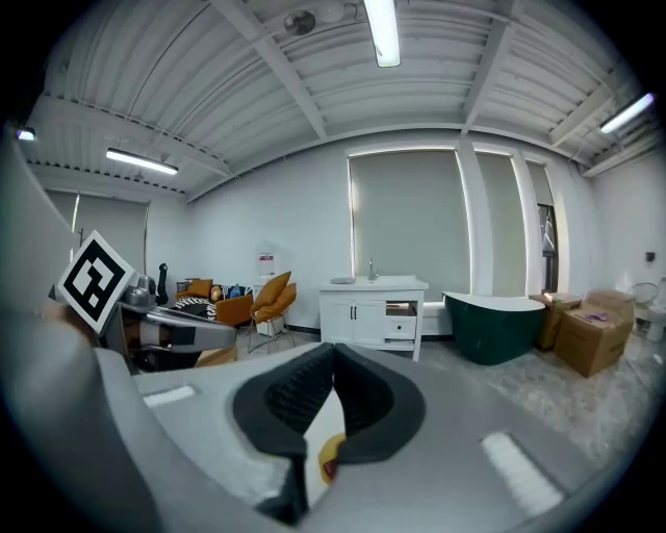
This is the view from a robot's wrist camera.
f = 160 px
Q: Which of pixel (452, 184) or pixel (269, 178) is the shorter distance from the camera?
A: Pixel (452, 184).
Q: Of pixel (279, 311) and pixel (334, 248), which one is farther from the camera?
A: Pixel (334, 248).
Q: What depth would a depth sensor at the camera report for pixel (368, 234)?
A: Roughly 1.93m.
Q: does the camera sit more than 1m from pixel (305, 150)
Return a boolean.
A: True
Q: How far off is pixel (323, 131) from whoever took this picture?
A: Roughly 1.62m.
